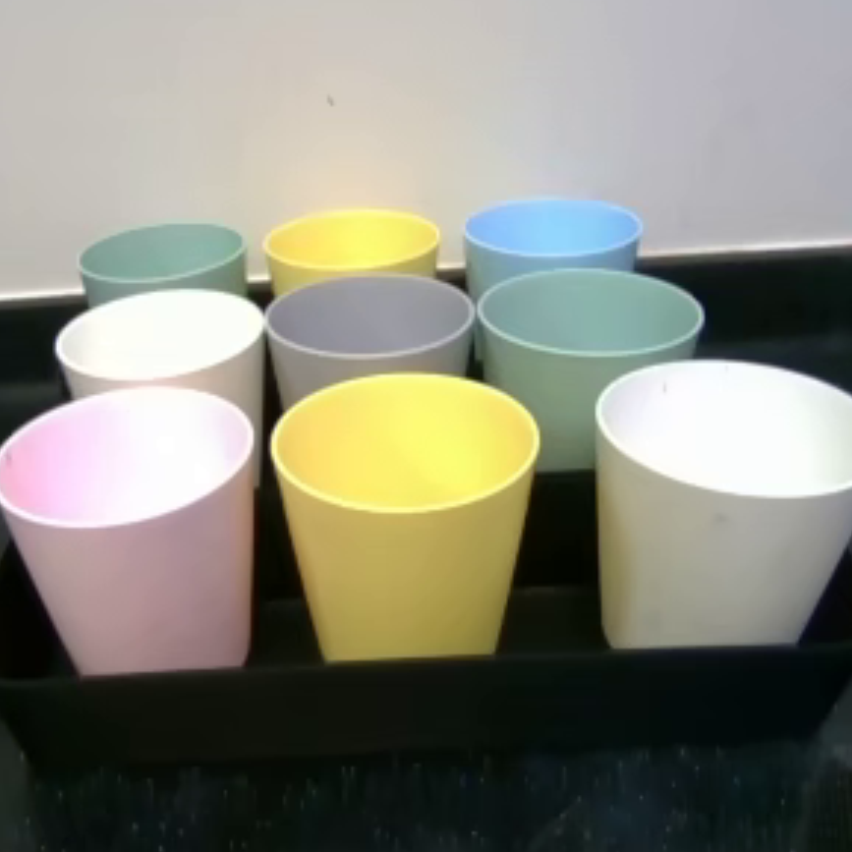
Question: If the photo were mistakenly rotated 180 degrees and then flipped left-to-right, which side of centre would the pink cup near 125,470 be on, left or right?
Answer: left

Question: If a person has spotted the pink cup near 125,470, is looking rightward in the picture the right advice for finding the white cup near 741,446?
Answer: yes

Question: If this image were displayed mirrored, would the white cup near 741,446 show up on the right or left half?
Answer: left

